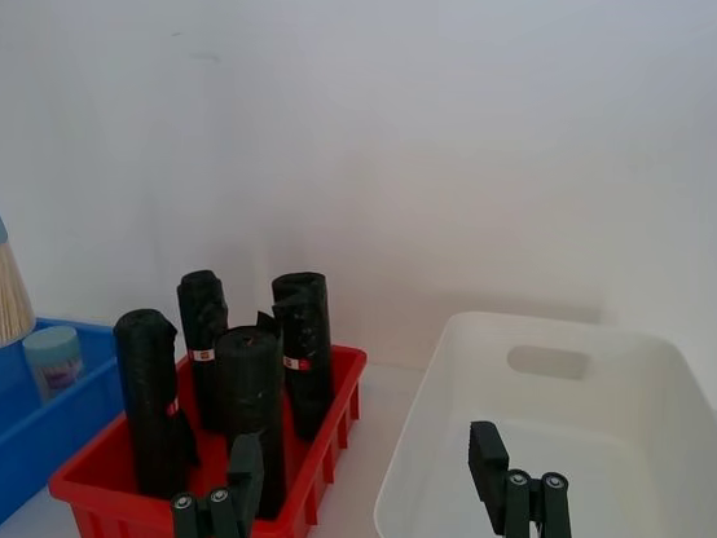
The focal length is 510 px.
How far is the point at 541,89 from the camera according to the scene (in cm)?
47.9

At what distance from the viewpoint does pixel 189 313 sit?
45.5 centimetres

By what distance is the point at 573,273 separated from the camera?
1.733 feet

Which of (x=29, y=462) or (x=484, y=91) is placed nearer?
(x=29, y=462)

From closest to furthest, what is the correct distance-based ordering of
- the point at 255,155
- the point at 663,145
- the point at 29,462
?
the point at 29,462 → the point at 663,145 → the point at 255,155

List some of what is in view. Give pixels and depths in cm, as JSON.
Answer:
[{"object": "white box", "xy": [551, 428], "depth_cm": 49.5}]

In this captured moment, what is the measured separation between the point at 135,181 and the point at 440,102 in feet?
1.263

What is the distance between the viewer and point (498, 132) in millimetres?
502

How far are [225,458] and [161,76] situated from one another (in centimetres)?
42.1

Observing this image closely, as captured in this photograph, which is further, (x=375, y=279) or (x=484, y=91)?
(x=375, y=279)

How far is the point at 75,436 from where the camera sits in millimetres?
460

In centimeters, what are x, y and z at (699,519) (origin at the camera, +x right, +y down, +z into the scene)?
(22.8, 16.7, 33.4)

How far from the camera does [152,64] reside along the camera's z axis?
1.888 feet

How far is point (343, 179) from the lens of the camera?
1.842 feet

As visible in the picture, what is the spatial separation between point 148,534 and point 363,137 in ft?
1.333

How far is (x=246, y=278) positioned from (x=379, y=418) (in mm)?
244

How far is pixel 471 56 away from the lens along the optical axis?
486 millimetres

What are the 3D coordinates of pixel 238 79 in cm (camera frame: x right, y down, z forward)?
(-12.9, -20.5, 55.5)
